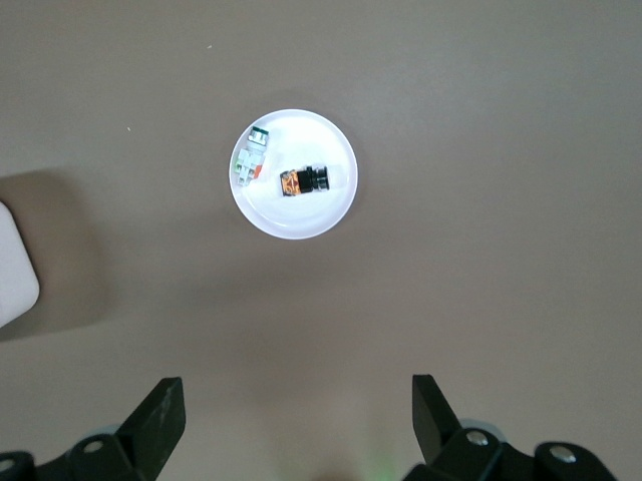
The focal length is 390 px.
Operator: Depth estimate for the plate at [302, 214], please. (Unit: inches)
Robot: Close to 22.9 inches.
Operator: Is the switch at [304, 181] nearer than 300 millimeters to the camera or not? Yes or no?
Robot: no
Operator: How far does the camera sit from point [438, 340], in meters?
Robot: Depth: 0.622 meters.
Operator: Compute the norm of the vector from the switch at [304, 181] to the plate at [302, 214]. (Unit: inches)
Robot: Around 2.3 inches.
